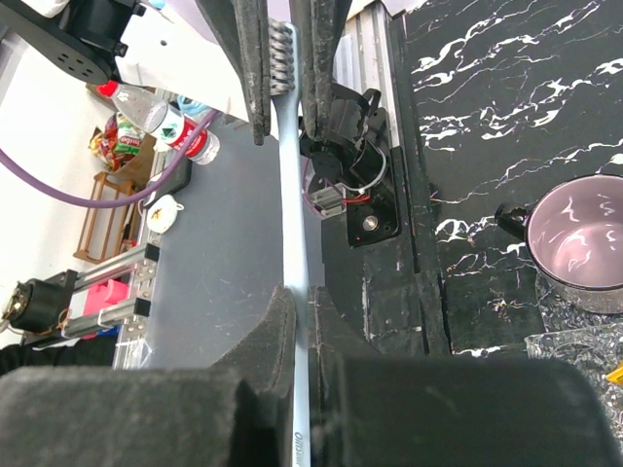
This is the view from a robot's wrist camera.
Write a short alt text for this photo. A robot's wrist view of a pale blue toothbrush held between dark gripper fingers, with a black marble-patterned surface on the right.
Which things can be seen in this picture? A toothbrush, dark grippers, a pinkish-purple cup, a plastic bottle, a purple cable and a black marble-patterned surface are in view.
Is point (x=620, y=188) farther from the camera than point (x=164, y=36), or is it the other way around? point (x=164, y=36)
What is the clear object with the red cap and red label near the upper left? A plastic bottle
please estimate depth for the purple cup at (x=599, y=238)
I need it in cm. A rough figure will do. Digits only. 36
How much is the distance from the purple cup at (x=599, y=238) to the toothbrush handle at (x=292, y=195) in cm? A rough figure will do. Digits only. 34
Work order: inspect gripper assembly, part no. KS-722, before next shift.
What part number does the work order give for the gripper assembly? KS-722
